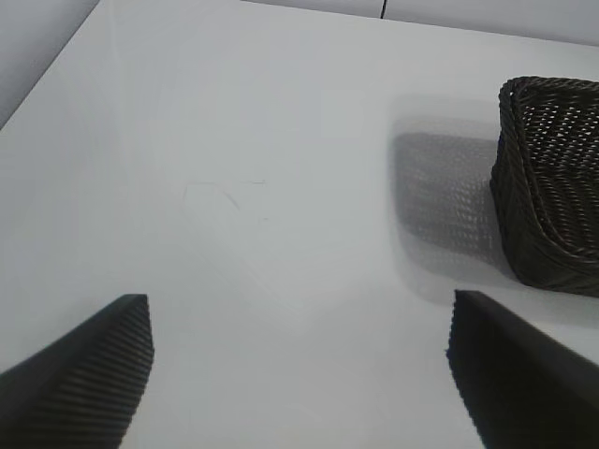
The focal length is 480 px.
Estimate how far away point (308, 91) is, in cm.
53.9
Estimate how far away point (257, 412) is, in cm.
32.9
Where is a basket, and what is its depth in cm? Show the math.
Location: (552, 179)
Opposite edges: (544, 78), (544, 289)
Size in pixels = 289 - 78 = 211 px
Real size ~ 19.5 cm
Distance = focal length * real size / size in pixels = 480 * 19.5 / 211 = 44.4 cm
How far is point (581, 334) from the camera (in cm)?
39.0
